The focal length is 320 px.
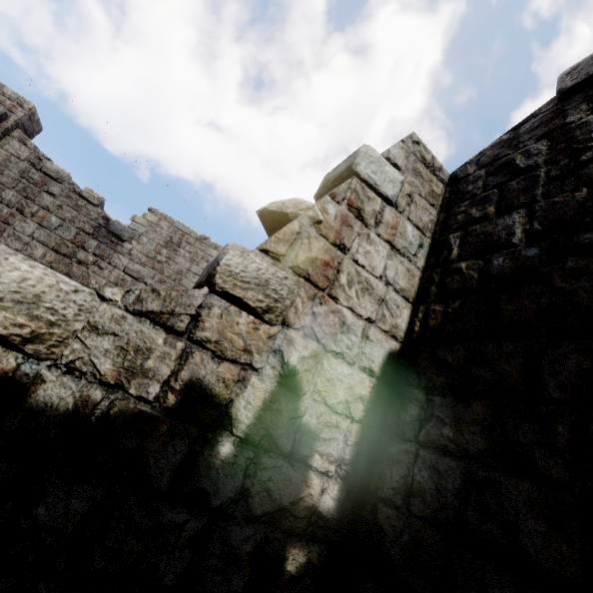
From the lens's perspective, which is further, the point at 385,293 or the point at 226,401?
the point at 385,293

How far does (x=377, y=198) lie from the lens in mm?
3576

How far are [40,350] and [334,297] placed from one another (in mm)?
2196

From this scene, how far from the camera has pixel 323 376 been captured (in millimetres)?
2845

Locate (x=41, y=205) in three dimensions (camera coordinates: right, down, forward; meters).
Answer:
(-7.73, -2.78, 9.80)

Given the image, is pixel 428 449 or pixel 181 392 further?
pixel 428 449

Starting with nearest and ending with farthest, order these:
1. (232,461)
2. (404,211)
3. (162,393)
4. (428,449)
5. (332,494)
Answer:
(162,393) → (232,461) → (428,449) → (332,494) → (404,211)

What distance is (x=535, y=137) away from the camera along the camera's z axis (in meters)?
3.39

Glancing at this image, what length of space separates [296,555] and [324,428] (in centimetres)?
91

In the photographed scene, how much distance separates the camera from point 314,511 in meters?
2.60

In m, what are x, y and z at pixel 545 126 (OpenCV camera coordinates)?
(2.70, -1.84, 3.35)

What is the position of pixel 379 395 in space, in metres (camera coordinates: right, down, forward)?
(0.82, 0.97, 3.13)

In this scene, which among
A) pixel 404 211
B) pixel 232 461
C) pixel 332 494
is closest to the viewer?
pixel 232 461

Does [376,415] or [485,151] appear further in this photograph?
[485,151]

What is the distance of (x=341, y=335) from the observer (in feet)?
9.89

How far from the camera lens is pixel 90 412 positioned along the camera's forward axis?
1976mm

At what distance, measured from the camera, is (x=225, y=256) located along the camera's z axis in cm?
255

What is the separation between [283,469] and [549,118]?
4.44m

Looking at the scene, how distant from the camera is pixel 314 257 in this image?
9.85ft

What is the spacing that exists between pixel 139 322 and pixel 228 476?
125 cm

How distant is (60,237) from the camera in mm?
9879

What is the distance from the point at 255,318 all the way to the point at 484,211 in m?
2.77

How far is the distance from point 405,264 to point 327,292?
1.18m
